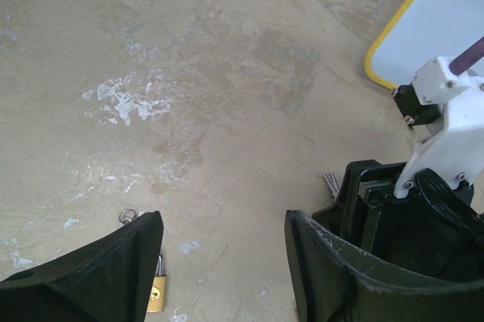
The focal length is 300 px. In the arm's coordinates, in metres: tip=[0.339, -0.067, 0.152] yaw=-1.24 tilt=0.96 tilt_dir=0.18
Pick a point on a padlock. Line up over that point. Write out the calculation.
Padlock: pixel (154, 309)
Going straight down, the gripper lands at: (200, 208)
Gap right in the image ≈ -0.040 m
Gap up in the image ≈ -0.088 m
Image right, in the arm's axes = (cos(yaw), sin(yaw)) = (cos(-1.24), sin(-1.24)) = (0.325, -0.946)
Image up, in the arm's axes = (-sin(yaw), cos(yaw)) = (0.946, 0.325)
Move = gap right × image right + gap up × image up = -0.040 × (0.325, -0.946) + (-0.088) × (0.946, 0.325) = (-0.096, 0.009) m
New position = tip + move = (0.339, -0.067) + (-0.096, 0.009) = (0.243, -0.058) m
Length of the move = √((-0.096)² + 0.009²) = 0.096 m
Already lined up (within 0.02 m)? 0.096 ≥ 0.02, so no
